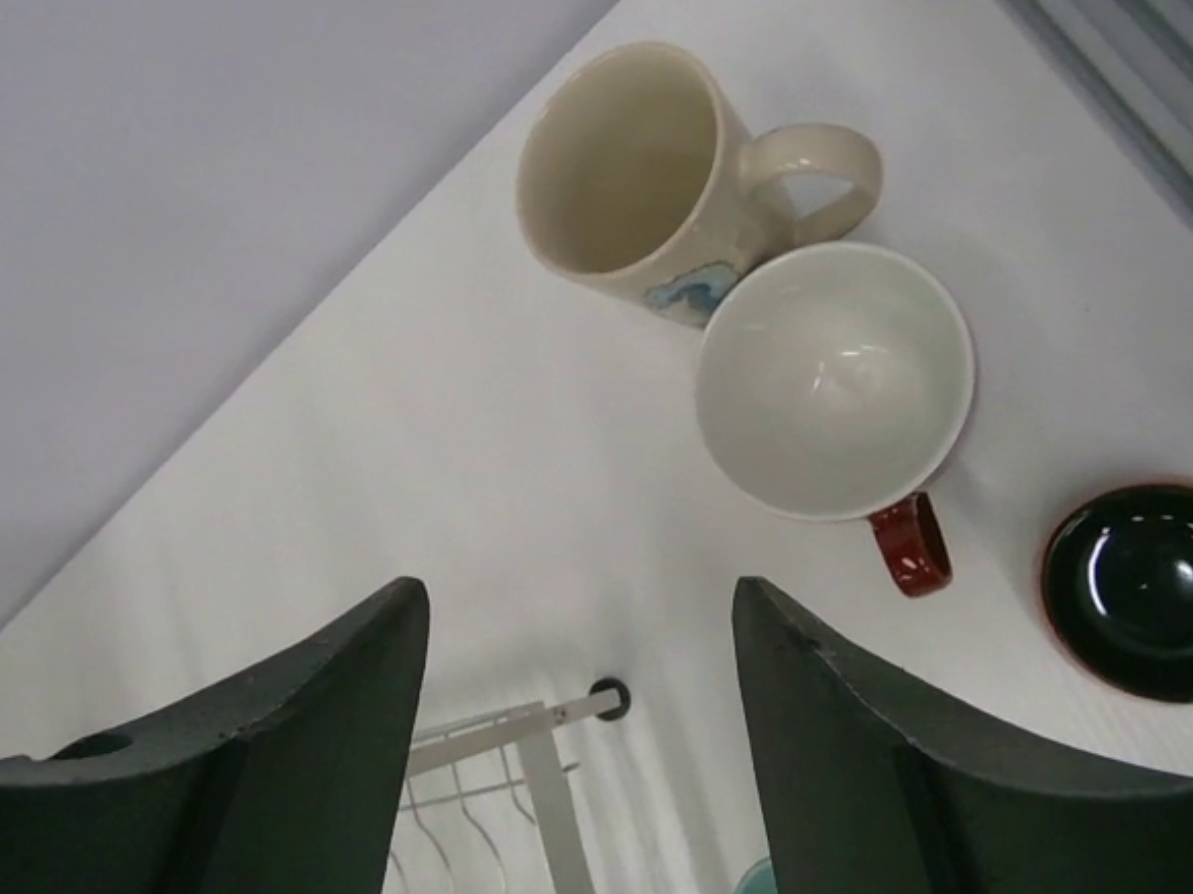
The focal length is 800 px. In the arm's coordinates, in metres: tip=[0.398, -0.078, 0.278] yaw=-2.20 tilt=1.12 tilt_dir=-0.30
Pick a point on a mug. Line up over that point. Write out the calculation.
Mug: at (650, 200)
Spot straight below the gripper: (896, 597)
Offset right in the picture ~ -0.083 m
Offset up in the picture ~ 0.181 m
Picture right, in the arm's axes = (cos(yaw), sin(yaw)) = (cos(-2.20), sin(-2.20)) = (-0.589, -0.808)
Picture up, in the arm's axes = (-sin(yaw), cos(yaw)) = (0.808, -0.589)
Move = offset right * picture right + offset up * picture up = -0.083 * (-0.589, -0.808) + 0.181 * (0.808, -0.589) = (0.195, -0.040) m
Goal = tip + move = (0.398, -0.078) + (0.195, -0.040) = (0.593, -0.118) m
Distance to move = sqrt(0.195**2 + (-0.040)**2) = 0.199 m
Already lined up (within 0.02 m)? 0.199 >= 0.02, so no
